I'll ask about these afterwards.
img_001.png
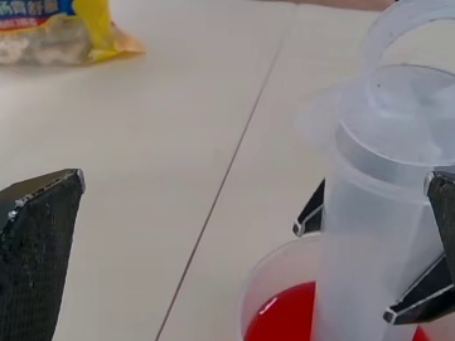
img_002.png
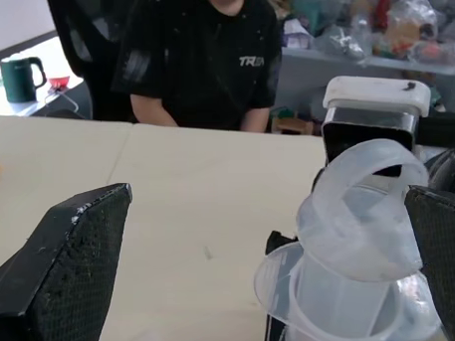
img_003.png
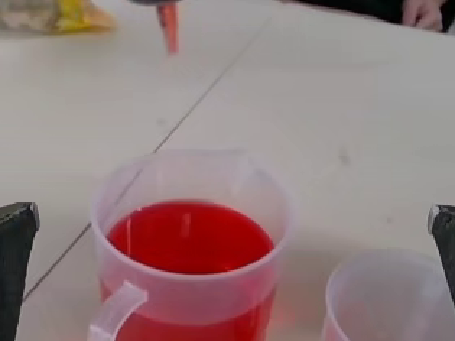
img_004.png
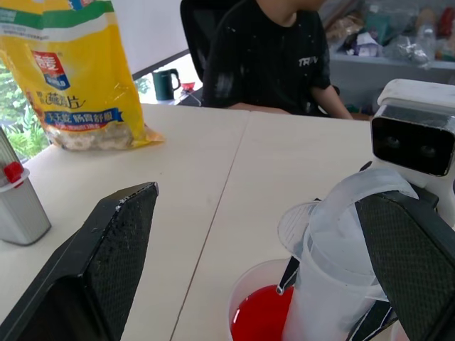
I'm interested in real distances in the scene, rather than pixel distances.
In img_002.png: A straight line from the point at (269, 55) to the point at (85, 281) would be 37.3 inches long.
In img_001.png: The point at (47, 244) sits 3.1 inches from the camera.
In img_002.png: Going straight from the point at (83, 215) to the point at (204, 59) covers 34.4 inches.
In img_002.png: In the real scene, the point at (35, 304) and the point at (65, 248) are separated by 0.4 inches, point to point.
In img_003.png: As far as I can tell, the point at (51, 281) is 13.6 inches from the camera.
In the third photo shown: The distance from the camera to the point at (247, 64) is 24.1 inches.
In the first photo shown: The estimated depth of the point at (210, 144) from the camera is 17.6 inches.
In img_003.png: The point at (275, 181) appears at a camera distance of 11.0 inches.
